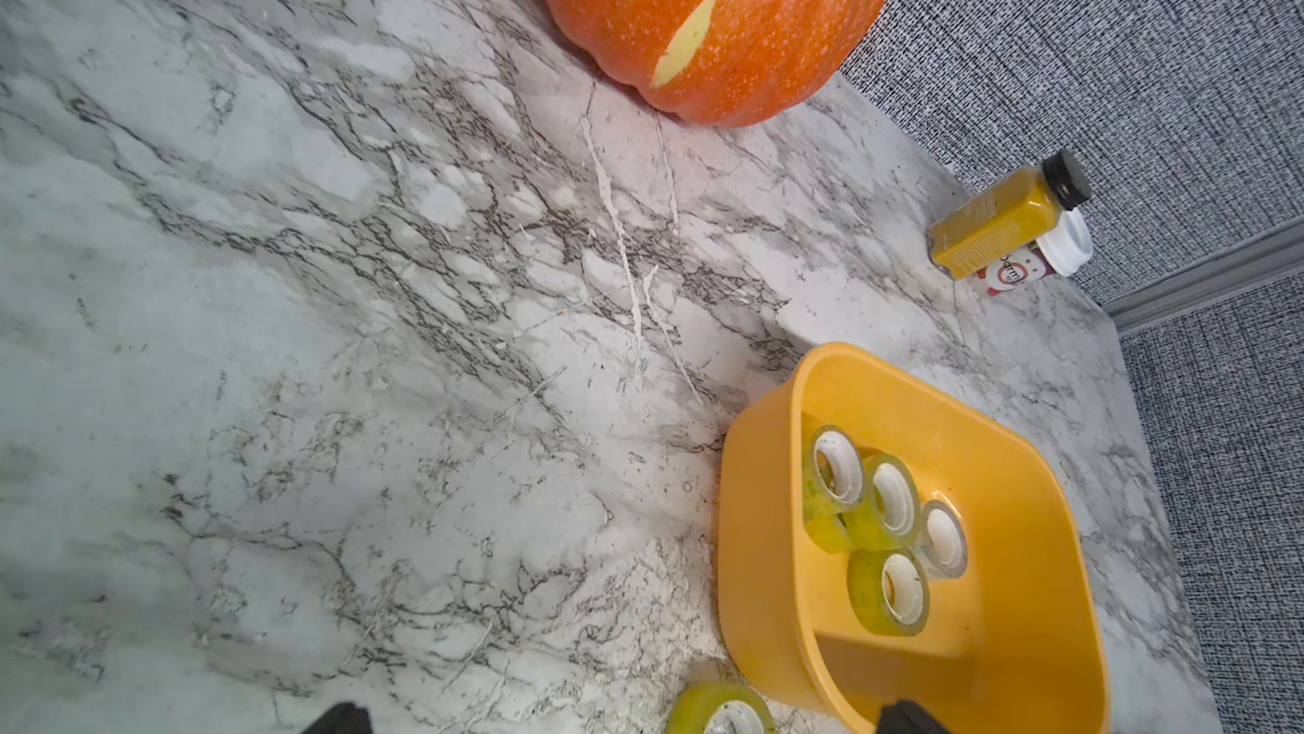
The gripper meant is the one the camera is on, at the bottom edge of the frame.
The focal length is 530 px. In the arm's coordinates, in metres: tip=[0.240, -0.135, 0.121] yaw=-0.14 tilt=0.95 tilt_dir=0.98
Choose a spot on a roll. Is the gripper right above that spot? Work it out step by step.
Roll: pixel (721, 731)
Spot straight below the gripper: (450, 682)
Error right in the picture ≈ 0.115 m
Error up in the picture ≈ -0.022 m
Picture right, in the arm's axes = (cos(yaw), sin(yaw)) = (cos(-0.14), sin(-0.14)) = (0.990, -0.140)
Picture up, in the arm's axes = (-sin(yaw), cos(yaw)) = (0.140, 0.990)
Move = error right × picture right + error up × picture up = 0.115 × (0.990, -0.140) + (-0.022) × (0.140, 0.990) = (0.111, -0.038) m
Target = tip + move = (0.240, -0.135) + (0.111, -0.038) = (0.351, -0.173) m
Distance to move = √(0.111² + (-0.038)²) = 0.117 m
Lined up (within 0.02 m)? 0.117 ≥ 0.02, so no
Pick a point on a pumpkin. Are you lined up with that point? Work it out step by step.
Pumpkin: pixel (726, 28)
Spot straight below the gripper: (450, 682)
Error right in the picture ≈ 0.079 m
Error up in the picture ≈ 0.263 m
Picture right, in the arm's axes = (cos(yaw), sin(yaw)) = (cos(-0.14), sin(-0.14)) = (0.990, -0.140)
Picture up, in the arm's axes = (-sin(yaw), cos(yaw)) = (0.140, 0.990)
Move = error right × picture right + error up × picture up = 0.079 × (0.990, -0.140) + 0.263 × (0.140, 0.990) = (0.115, 0.249) m
Target = tip + move = (0.240, -0.135) + (0.115, 0.249) = (0.355, 0.114) m
Distance to move = √(0.115² + 0.249²) = 0.274 m
Lined up (within 0.02 m)? 0.274 ≥ 0.02, so no
